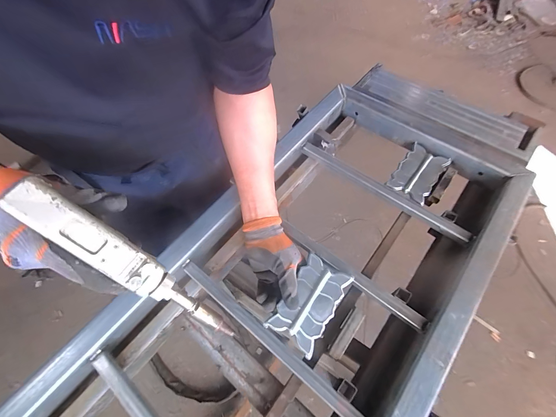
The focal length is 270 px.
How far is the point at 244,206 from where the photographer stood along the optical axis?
1.496 feet

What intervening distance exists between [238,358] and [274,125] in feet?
1.260

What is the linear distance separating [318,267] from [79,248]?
1.072 feet

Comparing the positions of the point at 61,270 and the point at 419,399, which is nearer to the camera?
the point at 61,270

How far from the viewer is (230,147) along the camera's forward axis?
1.446 ft

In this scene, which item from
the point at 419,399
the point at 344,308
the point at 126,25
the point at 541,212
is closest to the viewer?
the point at 126,25

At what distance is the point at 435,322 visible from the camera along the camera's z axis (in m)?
0.405

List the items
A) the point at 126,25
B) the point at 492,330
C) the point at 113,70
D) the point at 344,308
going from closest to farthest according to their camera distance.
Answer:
the point at 126,25
the point at 113,70
the point at 344,308
the point at 492,330

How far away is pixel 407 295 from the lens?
43.4cm

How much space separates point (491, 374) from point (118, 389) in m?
1.436

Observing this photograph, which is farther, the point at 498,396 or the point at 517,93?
the point at 517,93

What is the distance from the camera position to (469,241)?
1.571 feet

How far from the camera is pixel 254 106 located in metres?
0.411

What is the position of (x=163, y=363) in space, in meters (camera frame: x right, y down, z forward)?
(-0.473, 0.642, 1.127)

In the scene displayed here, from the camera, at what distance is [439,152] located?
1.931 feet

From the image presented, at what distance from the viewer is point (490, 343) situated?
121.2 centimetres

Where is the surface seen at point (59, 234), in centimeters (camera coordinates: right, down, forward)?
(-17.8, 2.1, 22.1)

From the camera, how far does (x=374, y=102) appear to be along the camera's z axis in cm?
64.9

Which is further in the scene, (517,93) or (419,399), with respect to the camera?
(517,93)

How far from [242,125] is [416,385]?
0.441 m

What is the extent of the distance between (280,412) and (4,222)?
40.1 cm

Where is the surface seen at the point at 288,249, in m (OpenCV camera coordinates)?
(0.018, 0.066, 0.440)

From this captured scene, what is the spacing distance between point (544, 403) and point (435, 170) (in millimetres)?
1291
